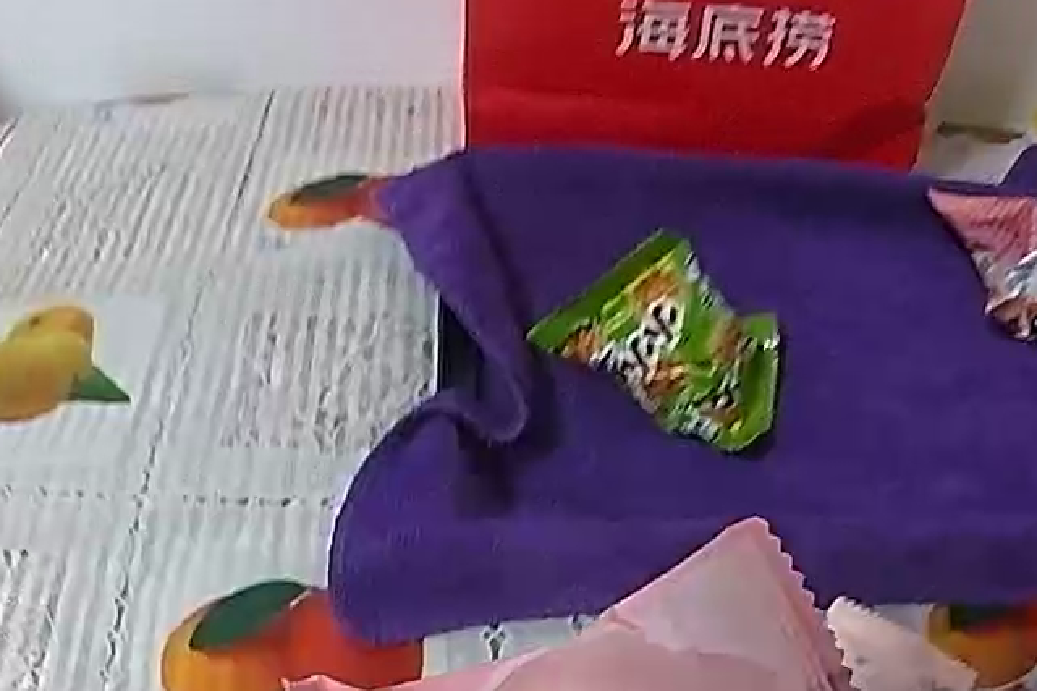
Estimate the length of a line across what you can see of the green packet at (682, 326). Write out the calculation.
Actual span ≈ 4.8 cm
Edges: (636, 399), (710, 283)
Span in the image = sqrt((710 - 636)^2 + (399 - 283)^2) = 138 px
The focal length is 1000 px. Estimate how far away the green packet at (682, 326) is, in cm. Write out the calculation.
Distance = focal length * actual span / span in the image = 1000 * 4.8 / 138 = 34.8 cm
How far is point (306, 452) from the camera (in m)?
0.34
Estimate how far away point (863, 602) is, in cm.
31.0
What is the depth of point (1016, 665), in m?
0.31
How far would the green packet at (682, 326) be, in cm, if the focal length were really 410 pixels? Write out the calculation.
Distance = focal length * actual span / span in the image = 410 * 4.8 / 138 = 14.3 cm
